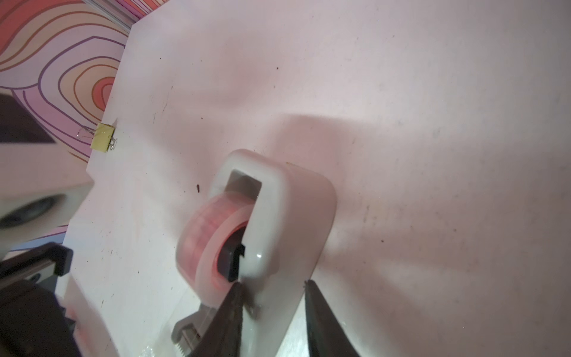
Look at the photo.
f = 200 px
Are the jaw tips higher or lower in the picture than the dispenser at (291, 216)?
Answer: lower
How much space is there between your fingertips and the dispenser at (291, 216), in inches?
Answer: 1.4 inches
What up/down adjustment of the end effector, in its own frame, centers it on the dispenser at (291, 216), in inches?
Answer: 1.3 inches up
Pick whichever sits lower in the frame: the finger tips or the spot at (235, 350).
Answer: the spot at (235, 350)
